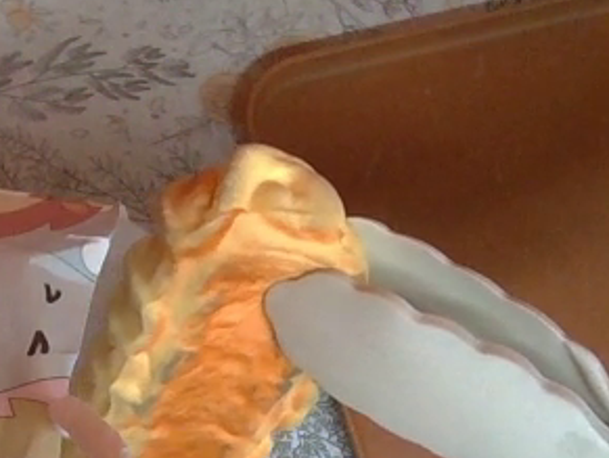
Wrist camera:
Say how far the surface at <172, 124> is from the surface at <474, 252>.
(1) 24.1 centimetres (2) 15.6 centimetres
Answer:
2
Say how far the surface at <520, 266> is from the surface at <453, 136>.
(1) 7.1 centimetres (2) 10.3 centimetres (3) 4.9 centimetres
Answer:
1
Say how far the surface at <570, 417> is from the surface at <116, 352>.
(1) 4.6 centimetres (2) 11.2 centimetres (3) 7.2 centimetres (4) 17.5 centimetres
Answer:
2
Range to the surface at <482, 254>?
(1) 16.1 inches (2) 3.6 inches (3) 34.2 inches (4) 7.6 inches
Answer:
1
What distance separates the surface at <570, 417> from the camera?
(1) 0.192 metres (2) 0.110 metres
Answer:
1
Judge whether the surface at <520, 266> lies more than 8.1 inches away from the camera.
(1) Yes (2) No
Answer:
1
